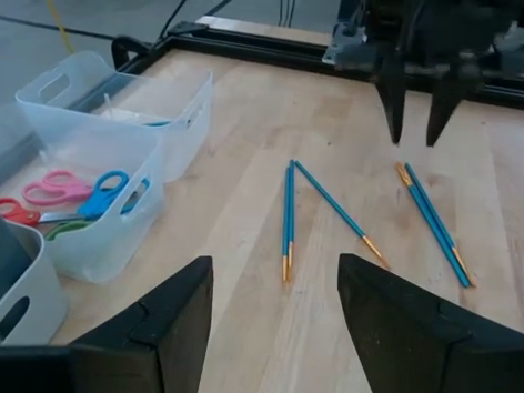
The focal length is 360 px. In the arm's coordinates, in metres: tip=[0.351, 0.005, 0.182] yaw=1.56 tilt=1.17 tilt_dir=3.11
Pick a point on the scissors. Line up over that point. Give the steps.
Scissors: pixel (67, 189)
Where the gripper would land: below the picture
Offset right in the picture: about -0.189 m
Offset up in the picture: about 0.225 m
Picture right, in the arm's axes = (cos(yaw), sin(yaw)) = (cos(1.56), sin(1.56)) = (0.011, 1.000)
Picture up, in the arm's axes = (-sin(yaw), cos(yaw)) = (-1.000, 0.011)
Move = offset right * picture right + offset up * picture up = -0.189 * (0.011, 1.000) + 0.225 * (-1.000, 0.011) = (-0.227, -0.187) m
Goal = tip + move = (0.351, 0.005) + (-0.227, -0.187) = (0.124, -0.182) m
Distance to move = sqrt((-0.227)^2 + (-0.187)^2) = 0.294 m
Lined up to begin with (within 0.02 m)? 0.294 >= 0.02, so no
